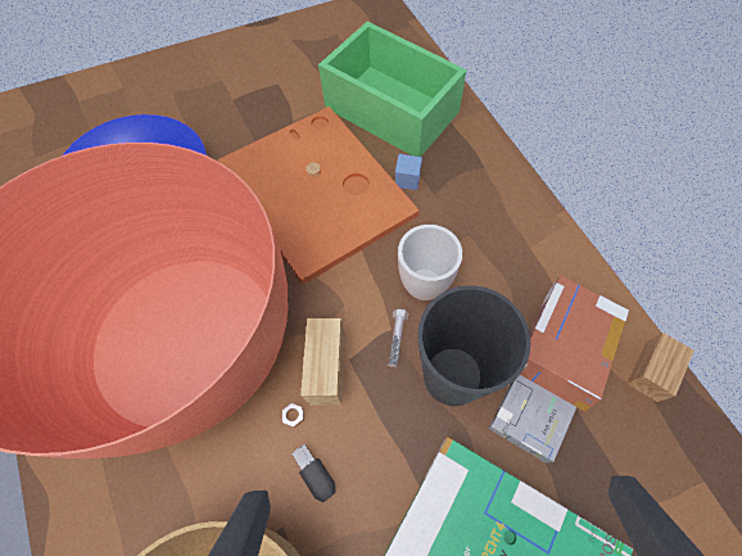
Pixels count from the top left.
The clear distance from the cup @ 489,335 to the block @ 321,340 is 0.065m.
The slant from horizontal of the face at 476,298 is 84 degrees.
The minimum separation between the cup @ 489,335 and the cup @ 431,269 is 0.031m.
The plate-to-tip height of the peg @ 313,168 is 0.006m.
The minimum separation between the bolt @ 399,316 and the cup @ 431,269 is 0.015m.
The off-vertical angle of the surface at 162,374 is 90 degrees.
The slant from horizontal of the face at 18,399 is 79 degrees.
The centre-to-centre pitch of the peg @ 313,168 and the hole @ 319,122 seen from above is 0.069m.
